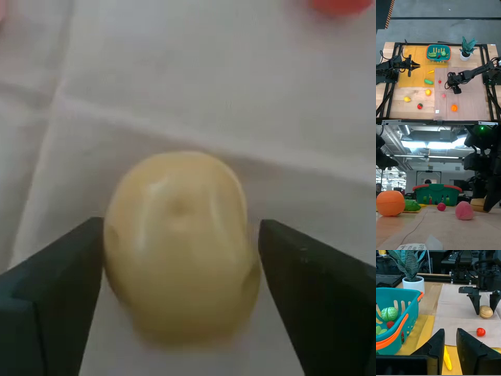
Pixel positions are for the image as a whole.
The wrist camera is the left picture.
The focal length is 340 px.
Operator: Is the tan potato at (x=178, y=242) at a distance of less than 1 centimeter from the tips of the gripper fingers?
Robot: No.
